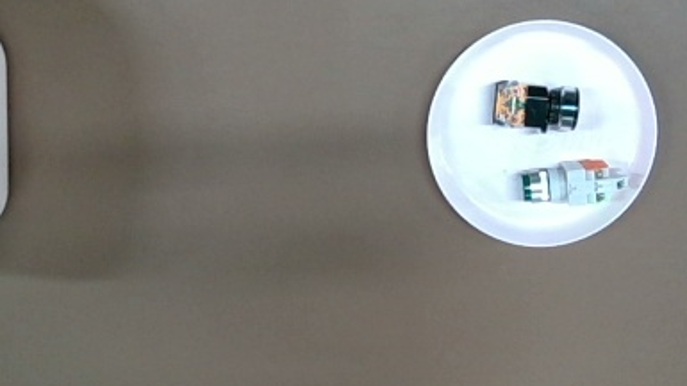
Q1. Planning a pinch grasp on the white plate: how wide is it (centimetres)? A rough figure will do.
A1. 19

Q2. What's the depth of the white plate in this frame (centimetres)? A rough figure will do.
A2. 58

